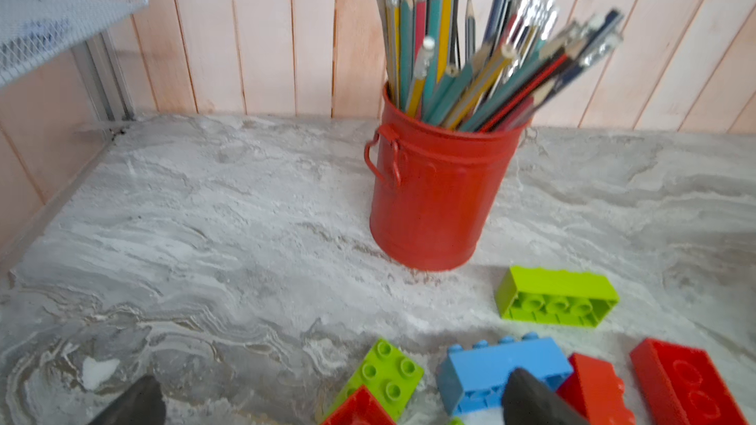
If I put my fingers on the right side of the lime green lego at [544, 296], from the camera's view, are they between the lime green lego at [544, 296] and the lime brick at [388, 371]?
[A] no [B] yes
[A]
Suppose a light puff of air blows the lime brick at [388, 371] slightly toward the camera's left. Do the lime brick at [388, 371] and the lime green lego at [544, 296] end up closer together or further apart?
[A] further apart [B] closer together
[A]
